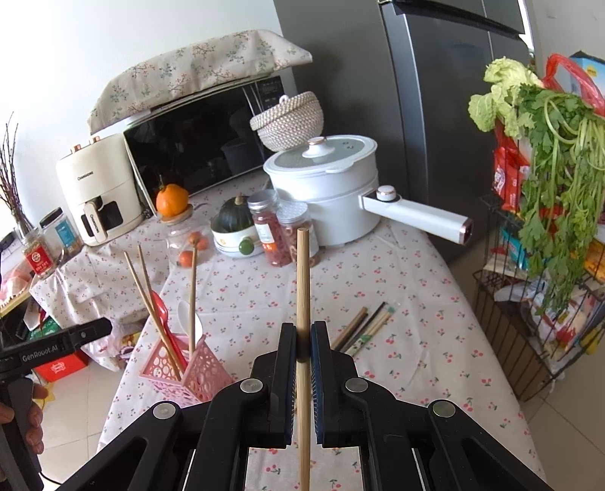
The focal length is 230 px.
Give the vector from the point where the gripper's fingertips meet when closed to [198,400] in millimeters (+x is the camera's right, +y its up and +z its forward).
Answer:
(-128, -140, 158)

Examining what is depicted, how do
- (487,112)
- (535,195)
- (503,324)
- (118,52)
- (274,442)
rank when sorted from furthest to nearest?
1. (118,52)
2. (503,324)
3. (487,112)
4. (535,195)
5. (274,442)

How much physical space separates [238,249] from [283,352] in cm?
46.9

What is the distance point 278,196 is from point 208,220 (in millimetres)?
229

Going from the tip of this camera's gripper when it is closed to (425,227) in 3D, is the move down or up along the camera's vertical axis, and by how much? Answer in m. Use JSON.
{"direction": "up", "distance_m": 0.079}

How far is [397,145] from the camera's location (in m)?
0.672

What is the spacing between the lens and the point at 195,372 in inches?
11.39

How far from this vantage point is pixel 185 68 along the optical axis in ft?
1.732

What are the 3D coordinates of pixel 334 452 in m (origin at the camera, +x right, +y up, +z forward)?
(0.035, -0.223, 0.256)

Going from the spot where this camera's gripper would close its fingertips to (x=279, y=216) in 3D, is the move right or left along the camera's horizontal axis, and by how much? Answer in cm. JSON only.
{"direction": "left", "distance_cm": 4.4}

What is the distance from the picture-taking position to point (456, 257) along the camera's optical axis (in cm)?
86.8

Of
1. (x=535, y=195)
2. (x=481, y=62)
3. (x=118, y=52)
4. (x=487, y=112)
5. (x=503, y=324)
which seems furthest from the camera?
(x=118, y=52)

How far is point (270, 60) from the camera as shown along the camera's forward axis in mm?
602

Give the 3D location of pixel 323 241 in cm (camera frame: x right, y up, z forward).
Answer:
(4.0, 2.5, 56.1)

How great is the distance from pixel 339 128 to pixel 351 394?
91.2 cm

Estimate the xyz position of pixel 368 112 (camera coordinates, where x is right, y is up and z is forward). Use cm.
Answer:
(18.3, 39.9, 69.9)

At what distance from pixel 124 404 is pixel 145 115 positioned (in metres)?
0.638

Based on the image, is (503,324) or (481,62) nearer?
(503,324)

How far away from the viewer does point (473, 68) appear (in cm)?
56.3

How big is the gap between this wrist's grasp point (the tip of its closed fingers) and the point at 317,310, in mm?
329

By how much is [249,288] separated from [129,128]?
0.502 metres

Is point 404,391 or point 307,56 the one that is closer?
point 404,391

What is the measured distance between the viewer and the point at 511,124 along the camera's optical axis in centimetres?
25.9

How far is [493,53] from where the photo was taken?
0.575 metres

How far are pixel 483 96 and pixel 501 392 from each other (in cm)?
39.3

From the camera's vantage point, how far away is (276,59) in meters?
0.605
